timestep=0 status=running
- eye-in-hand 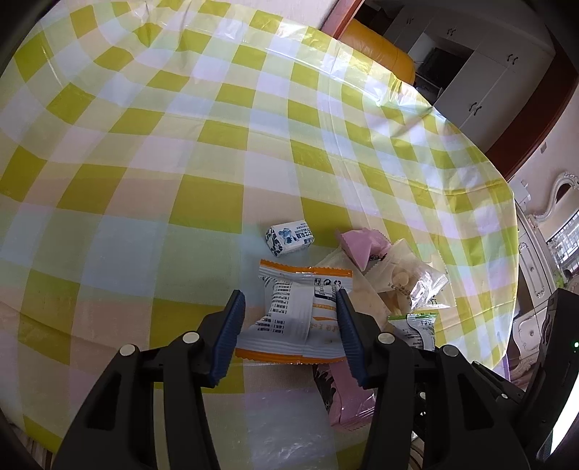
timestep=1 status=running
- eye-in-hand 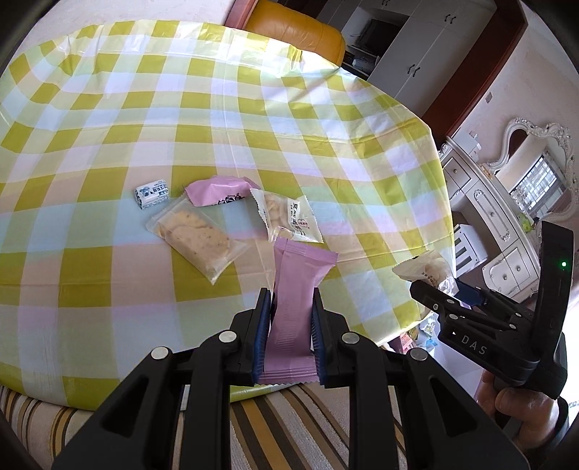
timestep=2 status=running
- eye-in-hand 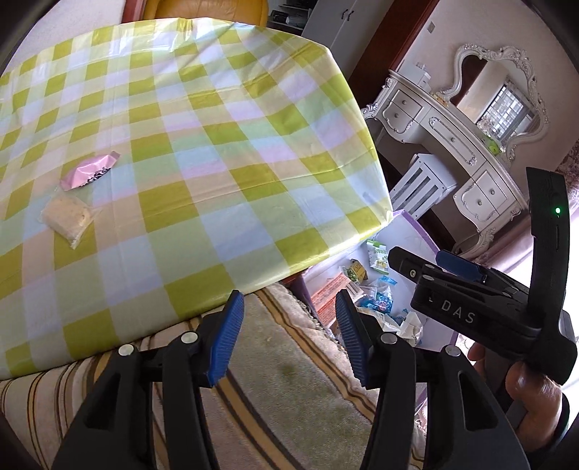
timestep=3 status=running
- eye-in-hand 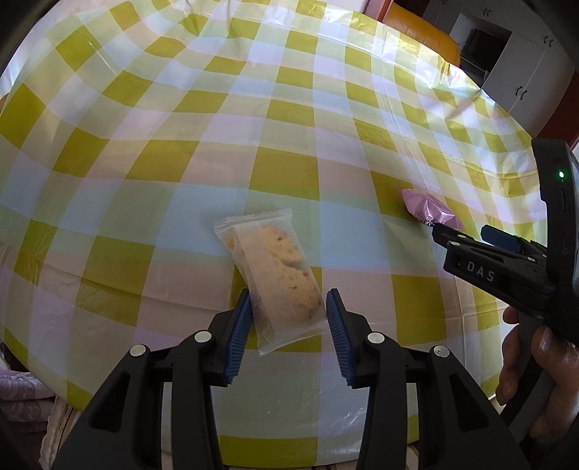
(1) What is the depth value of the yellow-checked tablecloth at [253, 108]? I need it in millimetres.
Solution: 228 mm.
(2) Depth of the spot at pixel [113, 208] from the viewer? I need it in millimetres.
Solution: 135 mm.
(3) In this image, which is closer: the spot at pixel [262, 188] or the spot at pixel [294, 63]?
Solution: The spot at pixel [262, 188].
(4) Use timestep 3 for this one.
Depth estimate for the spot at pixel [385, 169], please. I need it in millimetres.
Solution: 222 mm.
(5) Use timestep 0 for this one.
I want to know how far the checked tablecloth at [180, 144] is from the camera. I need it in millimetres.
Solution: 194 mm.
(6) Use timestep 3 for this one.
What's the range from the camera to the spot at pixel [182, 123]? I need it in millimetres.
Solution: 194 mm.
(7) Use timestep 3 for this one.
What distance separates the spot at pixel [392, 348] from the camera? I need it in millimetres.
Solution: 68 mm.
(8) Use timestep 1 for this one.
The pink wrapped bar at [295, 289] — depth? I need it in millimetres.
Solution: 110 mm.
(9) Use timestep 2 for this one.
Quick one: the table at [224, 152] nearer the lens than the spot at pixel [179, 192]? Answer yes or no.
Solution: No.
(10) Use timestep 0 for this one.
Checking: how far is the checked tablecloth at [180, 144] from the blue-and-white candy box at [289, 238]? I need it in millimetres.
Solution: 151 mm.
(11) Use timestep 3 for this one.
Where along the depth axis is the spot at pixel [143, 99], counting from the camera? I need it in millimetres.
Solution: 191 mm.
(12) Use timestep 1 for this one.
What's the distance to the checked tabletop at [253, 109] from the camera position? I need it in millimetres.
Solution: 381 mm.
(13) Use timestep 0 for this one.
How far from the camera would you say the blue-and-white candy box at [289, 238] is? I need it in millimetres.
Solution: 165 mm.
